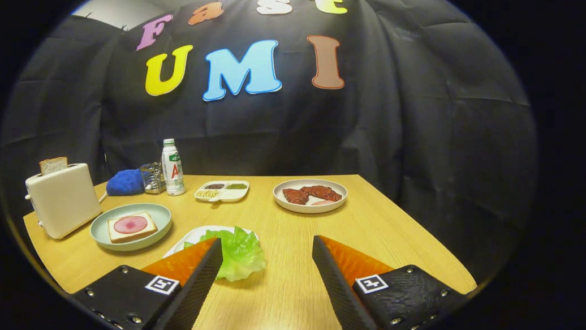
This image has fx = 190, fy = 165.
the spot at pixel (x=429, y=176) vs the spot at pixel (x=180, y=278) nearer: The spot at pixel (x=180, y=278).
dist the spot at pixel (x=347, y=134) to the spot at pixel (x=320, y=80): 10in.
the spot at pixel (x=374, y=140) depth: 27in.
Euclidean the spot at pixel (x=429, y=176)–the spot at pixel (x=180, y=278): 30in.
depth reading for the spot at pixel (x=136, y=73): 22in.
